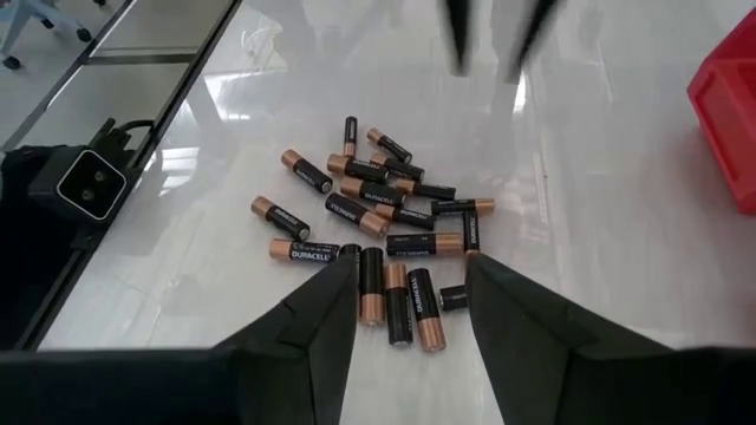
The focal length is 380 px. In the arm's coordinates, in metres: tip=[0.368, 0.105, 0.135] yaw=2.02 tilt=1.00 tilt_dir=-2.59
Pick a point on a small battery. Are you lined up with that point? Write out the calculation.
Small battery: at (418, 276)
Spot straight below the gripper: (431, 379)
Gap right in the image ~ -0.002 m
Gap up in the image ~ 0.056 m
Image right, in the arm's axes = (cos(yaw), sin(yaw)) = (cos(2.02), sin(2.02)) = (-0.434, 0.901)
Image up, in the arm's axes = (-sin(yaw), cos(yaw)) = (-0.901, -0.434)
Move = gap right * image right + gap up * image up = -0.002 * (-0.434, 0.901) + 0.056 * (-0.901, -0.434) = (-0.050, -0.026) m
Target = tip + move = (0.368, 0.105) + (-0.050, -0.026) = (0.318, 0.079) m
Length of the move = sqrt((-0.050)**2 + (-0.026)**2) = 0.056 m
Lined up (within 0.02 m)? 0.056 >= 0.02, so no
